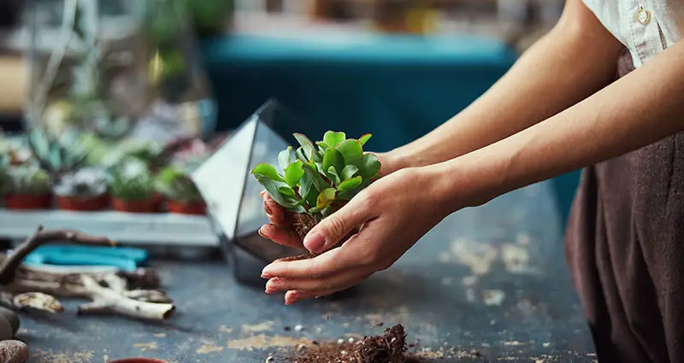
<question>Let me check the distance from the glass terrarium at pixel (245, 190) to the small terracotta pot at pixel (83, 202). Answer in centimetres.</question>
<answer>24</answer>
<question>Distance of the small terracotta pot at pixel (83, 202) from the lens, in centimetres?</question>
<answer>135</answer>
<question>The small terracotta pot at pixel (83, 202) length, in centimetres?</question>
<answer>6</answer>
